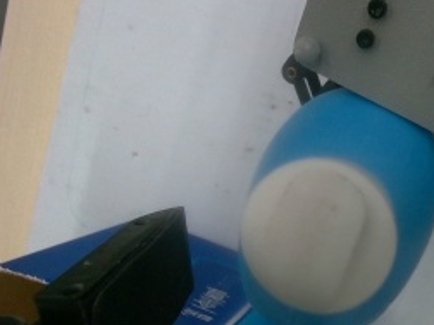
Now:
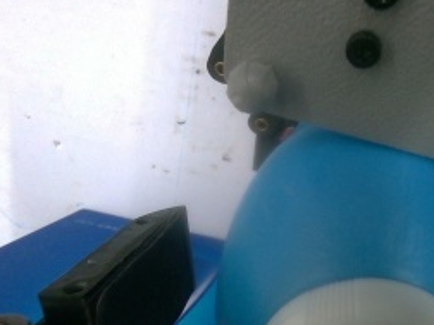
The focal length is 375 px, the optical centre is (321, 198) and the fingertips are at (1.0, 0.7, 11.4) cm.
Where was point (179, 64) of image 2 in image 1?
[258, 99]
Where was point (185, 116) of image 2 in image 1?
[254, 144]
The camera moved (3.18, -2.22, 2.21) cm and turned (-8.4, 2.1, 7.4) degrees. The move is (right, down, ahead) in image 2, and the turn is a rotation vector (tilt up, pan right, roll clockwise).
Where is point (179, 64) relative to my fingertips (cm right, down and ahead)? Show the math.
Same point in image 1: (258, 99)
Lens distortion: small
Without the rotation = (258, 99) rotated by (8.4, -2.1, -7.4) degrees = (224, 47)
Disparity in x = 224 − 179 = 45 px
Pixels from centre = 224 − 321 = -97 px
Depth = (focal length × move right − pixels from centre × move ahead) ÷ disparity = (375 × 3.18 − (-97) × 2.21) ÷ 45 = (1192.5 − (-214.37)) ÷ 45 = 1406.87 ÷ 45 = 31.3 cm
Right of the camera = (x − centre x) × depth ÷ focal length = (179 − 321) × 31.3 ÷ 375 = -11.9 cm
Down from the camera = (y − centre y) × depth ÷ focal length = (64 − 198) × 31.3 ÷ 375 = -11.2 cm
Offset = (right, down, depth) − fingertips = (-11.9, -11.2, 31.3) − (1.0, 0.7, 11.4) = (-12.9, -11.9, 19.9) cm
Between the fingers? no
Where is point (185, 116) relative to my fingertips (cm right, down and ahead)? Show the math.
Same point in image 1: (254, 144)
Lens distortion: small
Without the rotation = (254, 144) rotated by (8.4, -2.1, -7.4) degrees = (227, 96)
Disparity in x = 227 − 185 = 42 px
Pixels from centre = 227 − 321 = -94 px
Depth = (focal length × move right − pixels from centre × move ahead) ÷ disparity = (375 × 3.18 − (-94) × 2.21) ÷ 42 = (1192.5 − (-207.74)) ÷ 42 = 1400.24 ÷ 42 = 33.3 cm
Right of the camera = (x − centre x) × depth ÷ focal length = (185 − 321) × 33.3 ÷ 375 = -12.1 cm
Down from the camera = (y − centre y) × depth ÷ focal length = (116 − 198) × 33.3 ÷ 375 = -7.3 cm
Offset = (right, down, depth) − fingertips = (-12.1, -7.3, 33.3) − (1.0, 0.7, 11.4) = (-13.1, -8.0, 21.9) cm
Between the fingers? no
